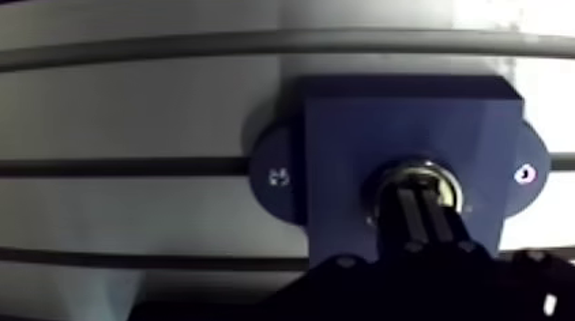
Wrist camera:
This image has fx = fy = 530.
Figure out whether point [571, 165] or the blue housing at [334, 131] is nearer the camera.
The blue housing at [334, 131]
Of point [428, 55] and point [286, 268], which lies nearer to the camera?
Point [428, 55]
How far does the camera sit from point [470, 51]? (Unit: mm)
Approx. 183mm
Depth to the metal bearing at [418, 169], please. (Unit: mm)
Approx. 172mm
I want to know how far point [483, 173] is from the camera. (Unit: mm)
Approx. 176mm
